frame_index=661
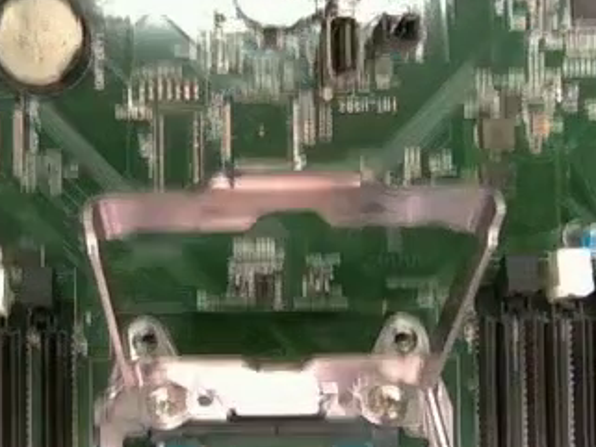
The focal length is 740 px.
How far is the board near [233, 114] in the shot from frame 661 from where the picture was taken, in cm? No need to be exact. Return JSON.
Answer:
{"estimate_cm": 16}
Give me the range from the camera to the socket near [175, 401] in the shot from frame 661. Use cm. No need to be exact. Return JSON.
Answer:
{"estimate_cm": 16}
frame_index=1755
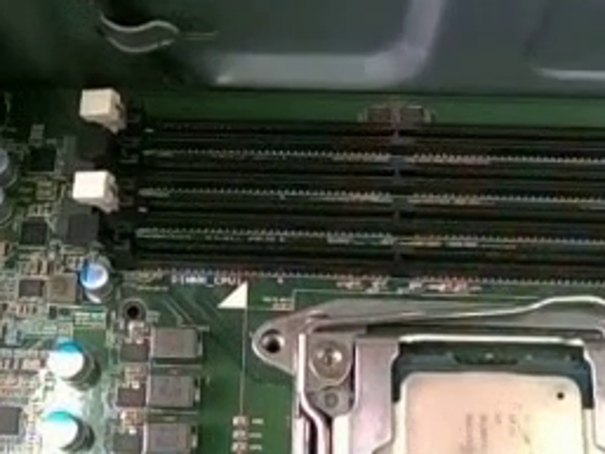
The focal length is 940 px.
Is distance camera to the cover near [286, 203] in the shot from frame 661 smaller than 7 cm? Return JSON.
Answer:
{"estimate": false}
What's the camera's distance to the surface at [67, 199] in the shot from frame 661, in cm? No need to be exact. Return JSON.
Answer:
{"estimate_cm": 16}
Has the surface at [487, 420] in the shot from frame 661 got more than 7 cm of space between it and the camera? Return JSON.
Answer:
{"estimate": true}
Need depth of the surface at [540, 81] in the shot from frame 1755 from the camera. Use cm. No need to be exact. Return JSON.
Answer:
{"estimate_cm": 23}
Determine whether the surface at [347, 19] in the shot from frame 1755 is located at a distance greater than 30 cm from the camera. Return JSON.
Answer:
{"estimate": false}
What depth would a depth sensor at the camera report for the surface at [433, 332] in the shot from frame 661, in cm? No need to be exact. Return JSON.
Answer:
{"estimate_cm": 16}
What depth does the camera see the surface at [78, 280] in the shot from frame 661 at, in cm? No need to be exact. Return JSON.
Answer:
{"estimate_cm": 16}
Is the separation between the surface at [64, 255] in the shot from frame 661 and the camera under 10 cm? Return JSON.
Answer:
{"estimate": false}
